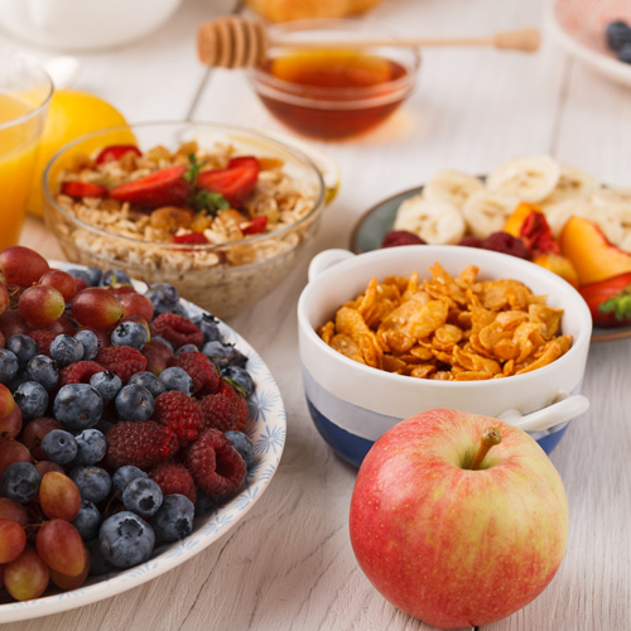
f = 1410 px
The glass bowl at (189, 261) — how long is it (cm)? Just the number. 11.6
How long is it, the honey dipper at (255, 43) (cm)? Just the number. 18.5
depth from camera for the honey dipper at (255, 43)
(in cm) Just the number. 76.2
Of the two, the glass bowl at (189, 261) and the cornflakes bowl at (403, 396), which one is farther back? glass bowl
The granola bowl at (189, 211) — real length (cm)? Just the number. 12.4
